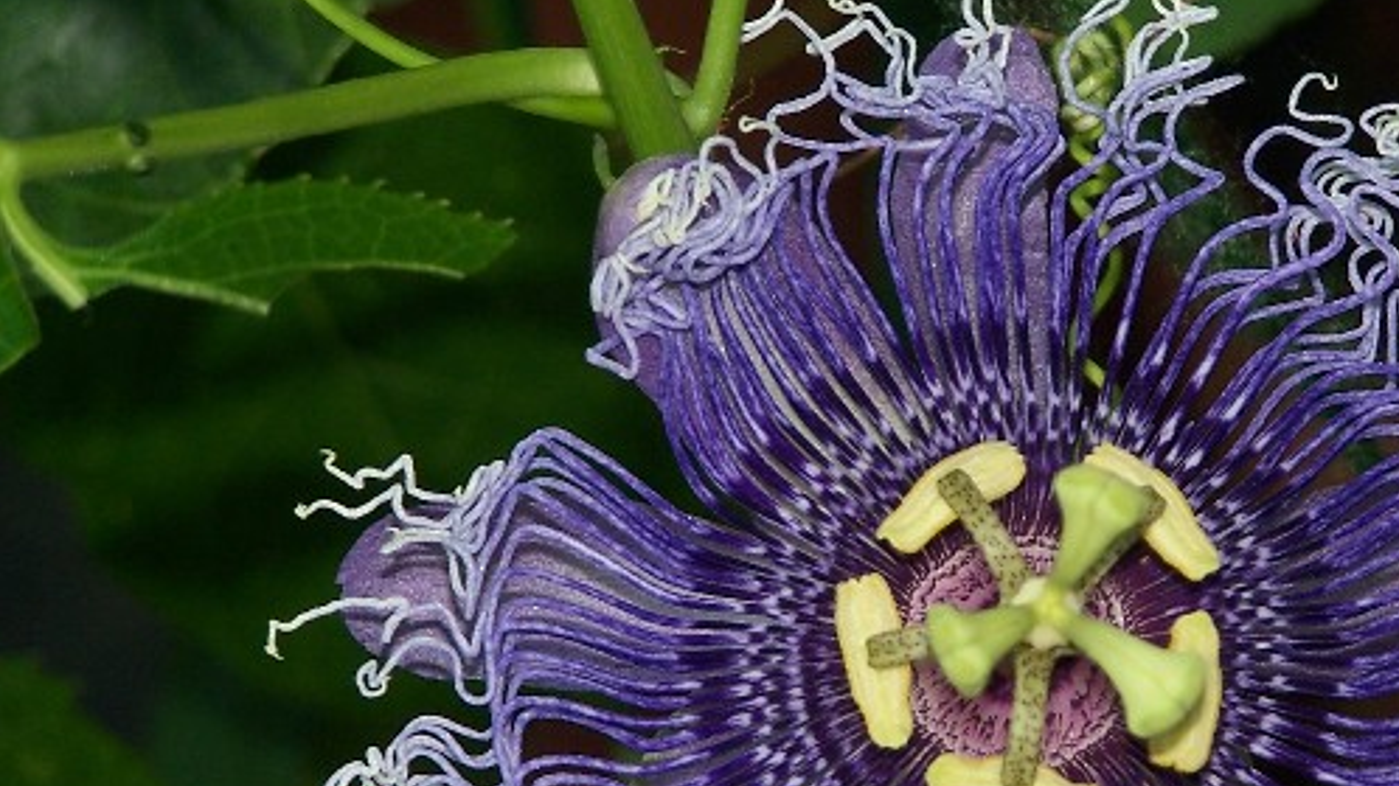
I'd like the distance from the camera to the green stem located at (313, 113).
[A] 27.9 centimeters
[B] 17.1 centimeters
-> A
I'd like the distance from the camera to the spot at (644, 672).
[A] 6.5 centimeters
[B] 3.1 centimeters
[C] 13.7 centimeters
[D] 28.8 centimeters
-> D
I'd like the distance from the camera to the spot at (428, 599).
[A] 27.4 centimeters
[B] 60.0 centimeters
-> A
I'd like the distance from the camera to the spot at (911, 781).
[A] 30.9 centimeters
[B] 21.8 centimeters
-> A
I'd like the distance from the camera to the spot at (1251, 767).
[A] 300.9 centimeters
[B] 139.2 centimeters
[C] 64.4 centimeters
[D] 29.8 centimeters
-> D
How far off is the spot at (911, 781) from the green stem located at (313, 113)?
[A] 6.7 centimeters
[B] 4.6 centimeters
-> A
